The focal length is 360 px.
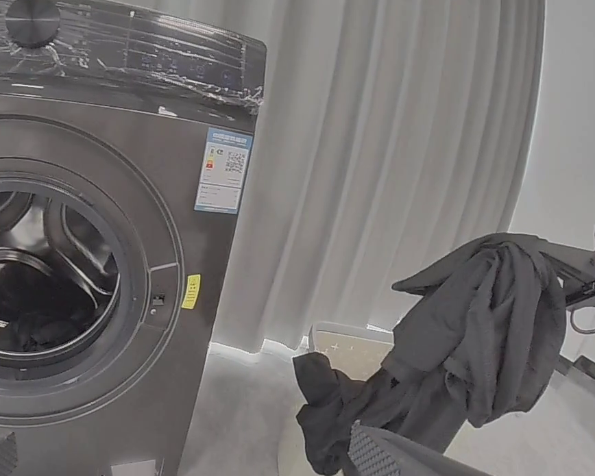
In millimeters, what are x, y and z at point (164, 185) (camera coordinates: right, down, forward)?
(-161, -67, 419)

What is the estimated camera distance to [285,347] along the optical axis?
4.370 feet

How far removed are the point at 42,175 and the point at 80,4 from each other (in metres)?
0.202

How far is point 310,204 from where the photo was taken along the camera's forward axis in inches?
46.85

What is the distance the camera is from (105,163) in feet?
1.213

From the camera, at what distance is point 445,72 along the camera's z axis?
1.403m

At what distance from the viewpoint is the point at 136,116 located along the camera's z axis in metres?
0.371

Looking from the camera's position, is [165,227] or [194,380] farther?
[194,380]

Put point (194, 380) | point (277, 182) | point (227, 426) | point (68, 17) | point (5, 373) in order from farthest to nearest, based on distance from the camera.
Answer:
point (277, 182) > point (227, 426) > point (194, 380) > point (5, 373) > point (68, 17)

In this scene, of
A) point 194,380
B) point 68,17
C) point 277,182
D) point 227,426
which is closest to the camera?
point 68,17

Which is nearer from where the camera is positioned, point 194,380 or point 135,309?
point 135,309

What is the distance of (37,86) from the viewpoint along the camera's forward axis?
0.292 metres

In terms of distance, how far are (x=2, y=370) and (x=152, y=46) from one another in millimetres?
501

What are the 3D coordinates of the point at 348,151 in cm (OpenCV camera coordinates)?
(17.1, -27.6, 117.9)

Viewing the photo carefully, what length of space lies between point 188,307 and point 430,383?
1.083ft

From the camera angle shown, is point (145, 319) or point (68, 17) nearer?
point (68, 17)

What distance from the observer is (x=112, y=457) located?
50.1 cm

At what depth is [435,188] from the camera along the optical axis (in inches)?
62.01

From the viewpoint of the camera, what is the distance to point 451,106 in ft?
4.873

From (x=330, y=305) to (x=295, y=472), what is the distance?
0.781m

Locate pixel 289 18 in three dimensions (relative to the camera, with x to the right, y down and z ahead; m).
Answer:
(0.011, -0.637, 0.970)

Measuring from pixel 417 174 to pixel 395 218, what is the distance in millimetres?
188

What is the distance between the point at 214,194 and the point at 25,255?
443 millimetres
